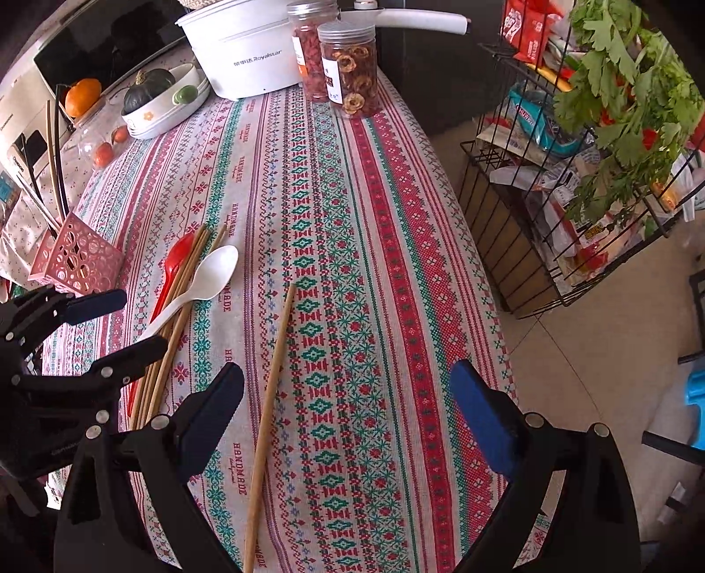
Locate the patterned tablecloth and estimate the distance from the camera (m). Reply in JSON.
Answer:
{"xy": [352, 220], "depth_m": 0.220}

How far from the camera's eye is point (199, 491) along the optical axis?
0.145 meters

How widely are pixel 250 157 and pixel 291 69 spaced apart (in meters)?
0.153

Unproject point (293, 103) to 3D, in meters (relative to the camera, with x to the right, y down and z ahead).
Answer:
(-0.074, -0.255, 0.300)

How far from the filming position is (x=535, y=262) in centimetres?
31.3

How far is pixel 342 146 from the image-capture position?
25.7 cm

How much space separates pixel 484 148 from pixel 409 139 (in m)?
0.184

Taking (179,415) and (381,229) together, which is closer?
(179,415)

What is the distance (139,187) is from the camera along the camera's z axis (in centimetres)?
27.8

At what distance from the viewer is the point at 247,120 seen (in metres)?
0.295

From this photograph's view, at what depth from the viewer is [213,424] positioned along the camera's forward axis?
0.261ft

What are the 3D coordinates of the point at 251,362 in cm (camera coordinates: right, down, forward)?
(-7.0, 5.2, 18.4)

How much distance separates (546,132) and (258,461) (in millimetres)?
405

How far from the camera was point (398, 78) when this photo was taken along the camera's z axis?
43.0 centimetres

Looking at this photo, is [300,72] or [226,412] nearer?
[226,412]

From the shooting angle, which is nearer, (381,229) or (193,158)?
(381,229)

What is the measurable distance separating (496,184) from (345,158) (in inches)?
9.50

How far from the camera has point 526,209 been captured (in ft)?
1.025
